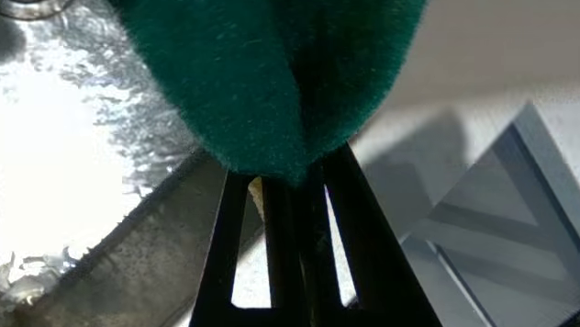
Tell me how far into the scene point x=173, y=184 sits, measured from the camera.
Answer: 640 millimeters
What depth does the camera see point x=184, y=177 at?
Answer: 641 millimeters
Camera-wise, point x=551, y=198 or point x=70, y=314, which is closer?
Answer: point x=70, y=314
